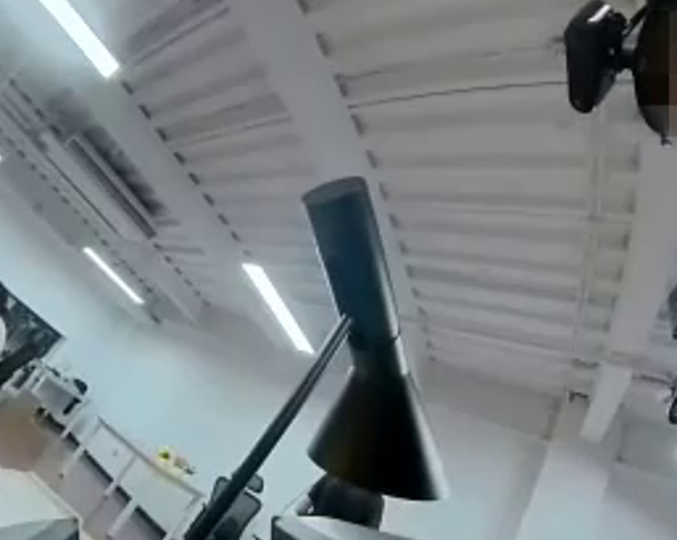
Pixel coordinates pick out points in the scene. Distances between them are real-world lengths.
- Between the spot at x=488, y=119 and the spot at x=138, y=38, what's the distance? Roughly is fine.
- I get 7 feet.
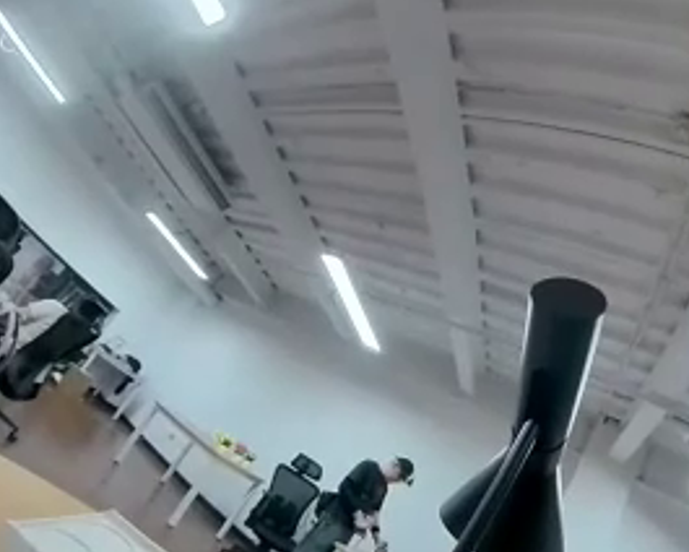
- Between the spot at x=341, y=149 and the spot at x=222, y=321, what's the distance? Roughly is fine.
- I get 10 feet.
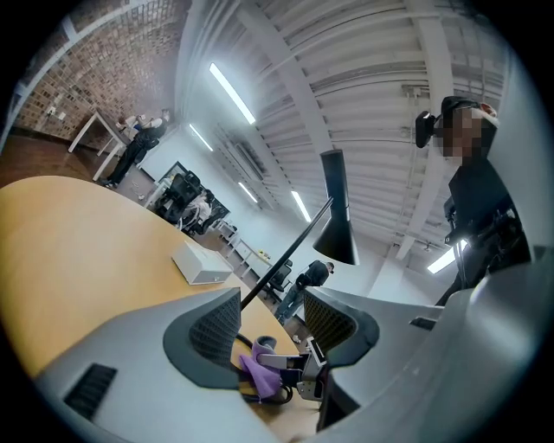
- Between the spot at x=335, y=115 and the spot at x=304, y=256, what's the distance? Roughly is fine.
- I get 11 feet.
